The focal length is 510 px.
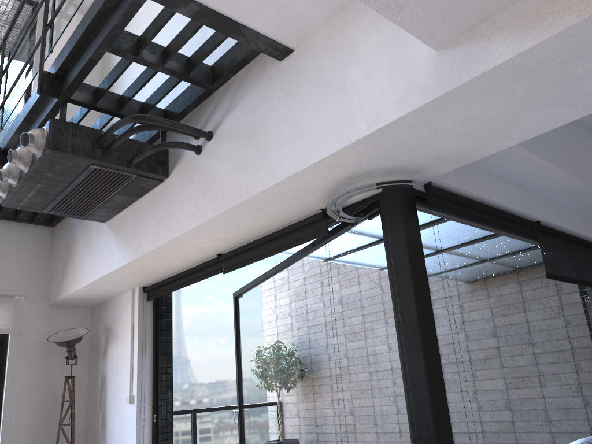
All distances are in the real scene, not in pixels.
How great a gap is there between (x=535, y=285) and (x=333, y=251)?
1.36m

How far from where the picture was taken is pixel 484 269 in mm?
2925

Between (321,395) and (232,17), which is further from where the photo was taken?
(321,395)

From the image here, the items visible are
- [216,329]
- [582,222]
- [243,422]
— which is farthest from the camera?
[216,329]

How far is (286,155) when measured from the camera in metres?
2.37

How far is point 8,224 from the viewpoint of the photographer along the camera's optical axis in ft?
15.2

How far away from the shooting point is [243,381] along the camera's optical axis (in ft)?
14.3

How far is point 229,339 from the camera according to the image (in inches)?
1647

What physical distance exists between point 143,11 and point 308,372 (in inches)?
89.8

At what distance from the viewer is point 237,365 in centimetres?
447

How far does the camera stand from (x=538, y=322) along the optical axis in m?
3.20

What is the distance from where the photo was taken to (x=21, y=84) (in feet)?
11.1

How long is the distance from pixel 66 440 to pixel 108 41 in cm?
336

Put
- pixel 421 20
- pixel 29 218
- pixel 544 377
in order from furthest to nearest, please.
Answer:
pixel 29 218
pixel 544 377
pixel 421 20

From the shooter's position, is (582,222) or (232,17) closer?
(232,17)

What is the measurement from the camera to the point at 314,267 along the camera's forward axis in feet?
10.8

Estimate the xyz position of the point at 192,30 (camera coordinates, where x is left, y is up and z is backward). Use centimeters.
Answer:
(50, 97, -250)

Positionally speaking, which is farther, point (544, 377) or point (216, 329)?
point (216, 329)

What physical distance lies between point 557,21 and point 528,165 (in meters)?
1.52

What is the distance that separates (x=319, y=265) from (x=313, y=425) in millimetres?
989

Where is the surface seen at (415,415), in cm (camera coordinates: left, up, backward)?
(-52, -81, -223)

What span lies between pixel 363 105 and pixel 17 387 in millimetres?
3912

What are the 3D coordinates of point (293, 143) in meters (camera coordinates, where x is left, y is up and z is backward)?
(0.01, 0.39, -2.34)
